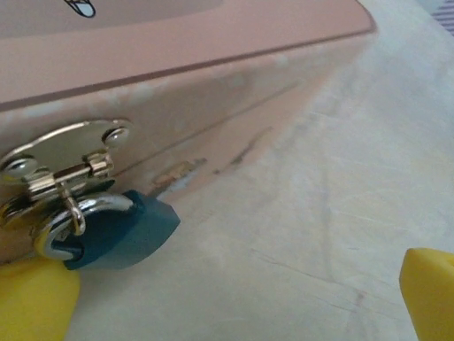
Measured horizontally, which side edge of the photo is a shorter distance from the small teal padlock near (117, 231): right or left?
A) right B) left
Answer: B
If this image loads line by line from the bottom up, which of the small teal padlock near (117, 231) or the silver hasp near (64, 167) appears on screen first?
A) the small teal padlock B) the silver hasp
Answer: A
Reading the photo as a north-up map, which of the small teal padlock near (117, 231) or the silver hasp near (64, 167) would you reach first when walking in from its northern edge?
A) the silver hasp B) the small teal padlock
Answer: A
